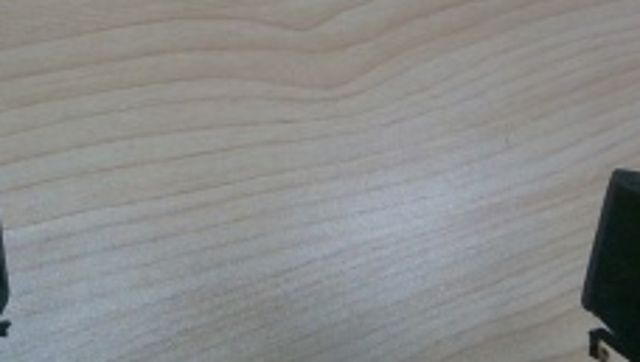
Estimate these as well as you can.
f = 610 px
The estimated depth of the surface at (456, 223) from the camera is 152 mm.
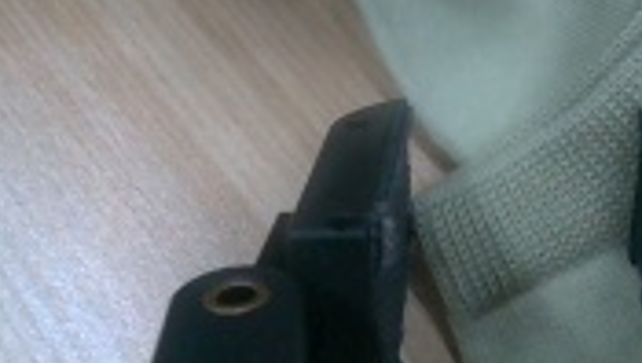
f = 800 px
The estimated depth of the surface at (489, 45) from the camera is 102 mm.
